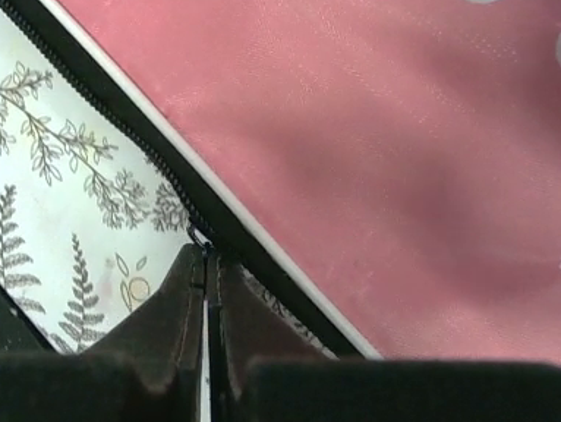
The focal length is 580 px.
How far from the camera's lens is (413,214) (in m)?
0.12

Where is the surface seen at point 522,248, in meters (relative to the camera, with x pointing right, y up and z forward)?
(0.049, -0.007, 0.124)

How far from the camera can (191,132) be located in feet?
0.42

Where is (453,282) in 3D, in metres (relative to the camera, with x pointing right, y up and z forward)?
(0.035, -0.014, 0.124)

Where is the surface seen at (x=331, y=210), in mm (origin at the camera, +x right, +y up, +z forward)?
(11, 0, 125)

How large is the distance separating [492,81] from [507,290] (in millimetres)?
44

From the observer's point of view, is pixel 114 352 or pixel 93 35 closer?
pixel 114 352

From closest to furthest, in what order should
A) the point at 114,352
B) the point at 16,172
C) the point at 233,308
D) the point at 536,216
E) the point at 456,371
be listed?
the point at 456,371 → the point at 114,352 → the point at 233,308 → the point at 536,216 → the point at 16,172

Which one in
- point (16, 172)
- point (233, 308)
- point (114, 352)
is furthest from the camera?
point (16, 172)

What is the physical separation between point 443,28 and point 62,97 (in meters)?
0.12

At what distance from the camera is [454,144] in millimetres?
125

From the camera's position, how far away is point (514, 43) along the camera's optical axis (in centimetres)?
12.6

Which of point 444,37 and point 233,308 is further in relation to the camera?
point 444,37

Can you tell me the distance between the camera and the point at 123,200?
178mm

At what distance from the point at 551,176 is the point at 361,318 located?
0.159 feet

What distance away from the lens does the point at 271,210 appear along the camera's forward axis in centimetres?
12.5

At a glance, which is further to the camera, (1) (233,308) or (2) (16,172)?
(2) (16,172)

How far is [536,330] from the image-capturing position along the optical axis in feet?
0.40

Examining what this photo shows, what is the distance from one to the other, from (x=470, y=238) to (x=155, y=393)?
0.10m

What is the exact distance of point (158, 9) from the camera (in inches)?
5.11

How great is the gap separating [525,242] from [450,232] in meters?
0.01

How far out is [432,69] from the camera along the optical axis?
0.414 ft

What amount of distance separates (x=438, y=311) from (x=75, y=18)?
10.4cm
